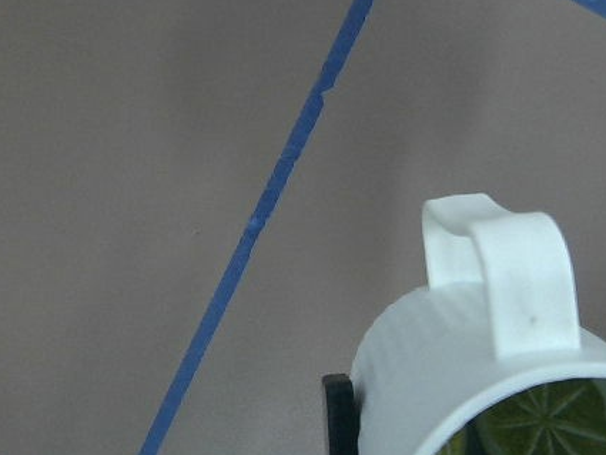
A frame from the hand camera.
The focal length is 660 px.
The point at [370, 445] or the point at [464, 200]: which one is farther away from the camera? point at [464, 200]
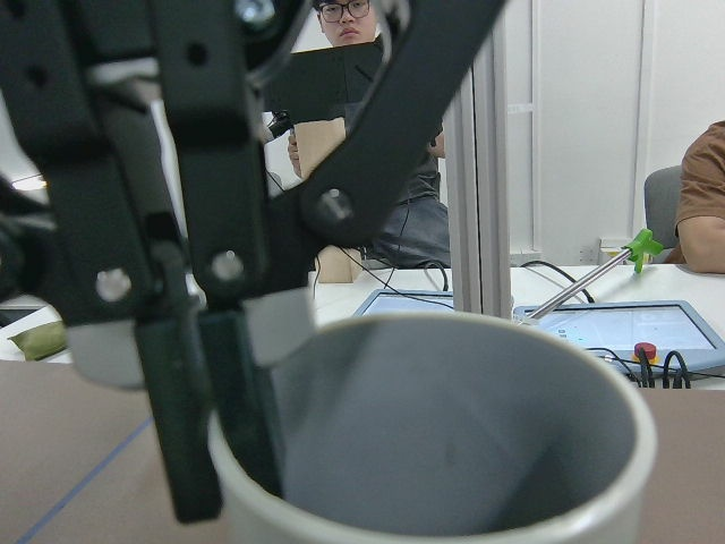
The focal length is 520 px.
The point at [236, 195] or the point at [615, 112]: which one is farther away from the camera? point at [615, 112]
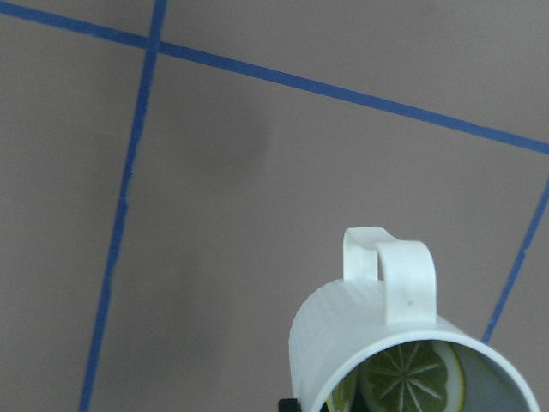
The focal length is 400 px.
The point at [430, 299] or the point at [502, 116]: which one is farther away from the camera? point at [502, 116]
